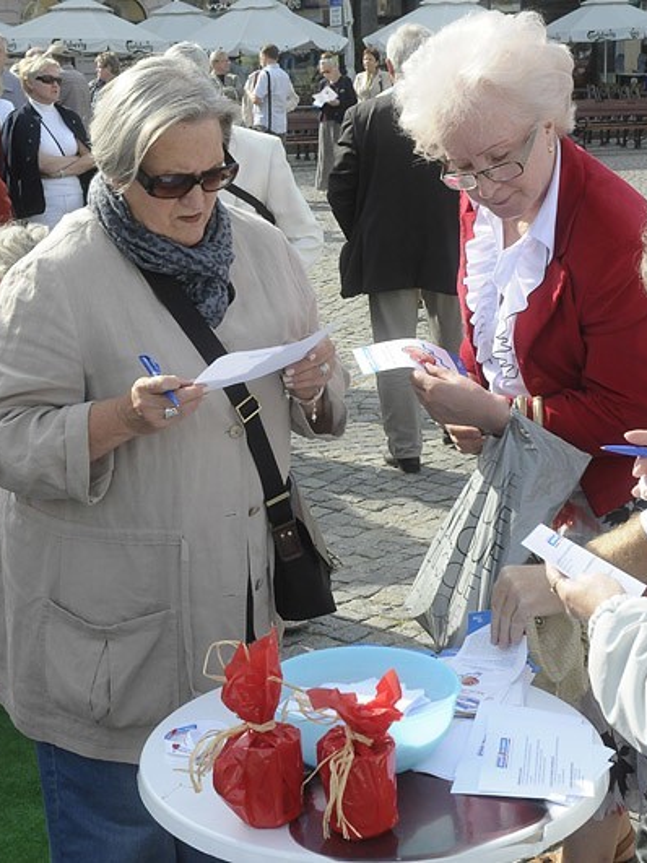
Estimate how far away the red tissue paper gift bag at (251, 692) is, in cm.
211.1
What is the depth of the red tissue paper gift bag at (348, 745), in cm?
204.5
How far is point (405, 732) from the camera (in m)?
2.445
